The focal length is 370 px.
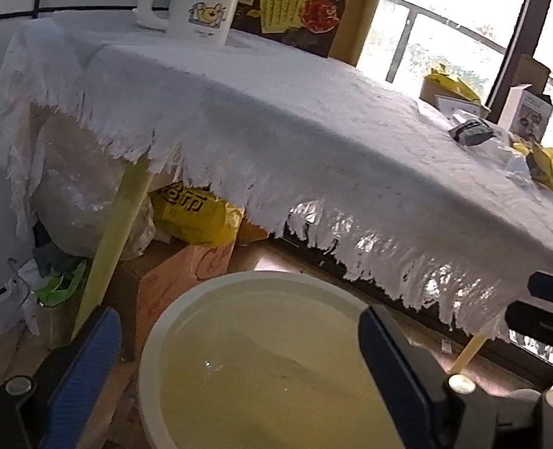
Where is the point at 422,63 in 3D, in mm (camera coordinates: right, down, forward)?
(1010, -1067, 2168)

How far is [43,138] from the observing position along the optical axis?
1.684ft

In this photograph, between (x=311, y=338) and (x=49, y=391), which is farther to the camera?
(x=311, y=338)

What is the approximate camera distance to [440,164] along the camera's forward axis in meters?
0.343

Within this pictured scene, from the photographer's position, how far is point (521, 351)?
1.211 m

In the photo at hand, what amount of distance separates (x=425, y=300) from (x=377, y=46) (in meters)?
2.373

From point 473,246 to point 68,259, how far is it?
0.691m

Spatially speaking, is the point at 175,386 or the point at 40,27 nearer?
the point at 175,386

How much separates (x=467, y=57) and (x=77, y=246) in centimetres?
246.7

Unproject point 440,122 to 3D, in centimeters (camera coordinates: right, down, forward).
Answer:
(26.3, -15.7, 52.4)

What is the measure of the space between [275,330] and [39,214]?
1.735 feet

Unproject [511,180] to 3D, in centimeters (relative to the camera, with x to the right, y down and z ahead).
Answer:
(32.3, -5.6, 42.4)

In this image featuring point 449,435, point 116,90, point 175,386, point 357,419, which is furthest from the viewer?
point 116,90

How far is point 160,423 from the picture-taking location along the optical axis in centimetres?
19.9

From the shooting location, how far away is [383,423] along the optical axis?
0.282 m

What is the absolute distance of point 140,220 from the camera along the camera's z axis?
1.987 feet

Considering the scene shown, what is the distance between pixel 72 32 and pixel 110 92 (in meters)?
0.109

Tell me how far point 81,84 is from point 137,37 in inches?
3.78

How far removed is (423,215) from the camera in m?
0.302

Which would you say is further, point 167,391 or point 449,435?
point 167,391

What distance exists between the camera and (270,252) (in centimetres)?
136.1

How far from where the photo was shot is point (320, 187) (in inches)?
12.80

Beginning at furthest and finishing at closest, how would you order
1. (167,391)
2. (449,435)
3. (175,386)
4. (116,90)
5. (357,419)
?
(116,90)
(357,419)
(175,386)
(167,391)
(449,435)
